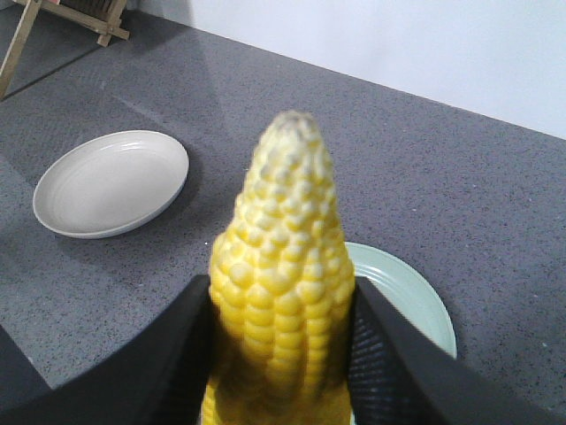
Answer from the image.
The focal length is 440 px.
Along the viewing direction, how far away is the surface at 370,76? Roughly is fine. 28 inches
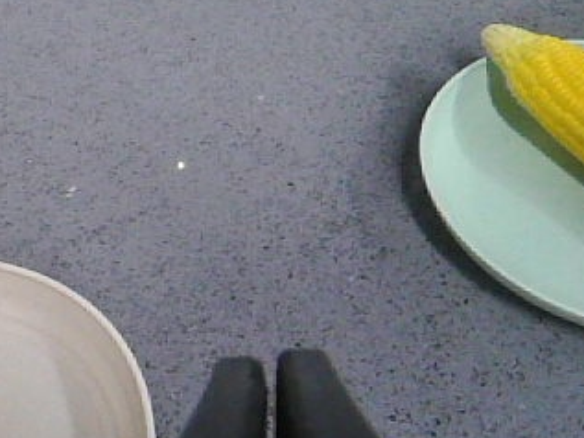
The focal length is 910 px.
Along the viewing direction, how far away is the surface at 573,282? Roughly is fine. 16 inches
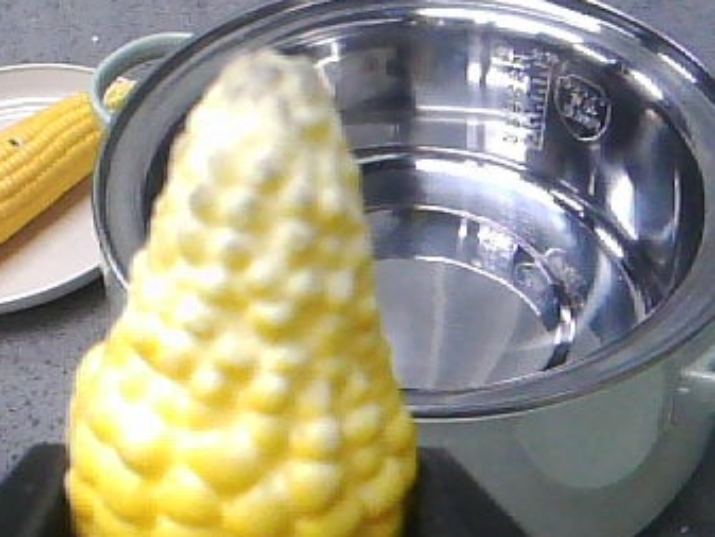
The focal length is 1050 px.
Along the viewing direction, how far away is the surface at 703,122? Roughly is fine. 16 inches
